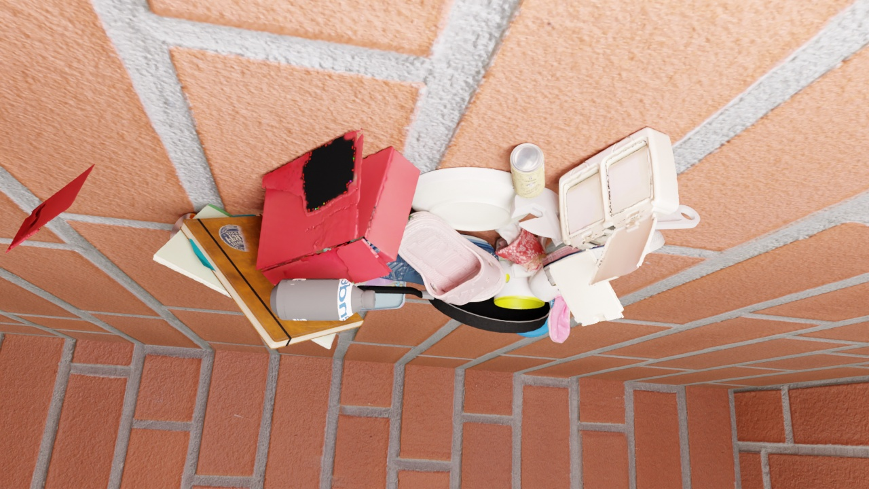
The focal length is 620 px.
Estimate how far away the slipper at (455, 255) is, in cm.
88.6
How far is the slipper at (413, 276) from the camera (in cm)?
95.6
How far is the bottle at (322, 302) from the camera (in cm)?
67.8
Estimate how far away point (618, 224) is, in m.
0.626
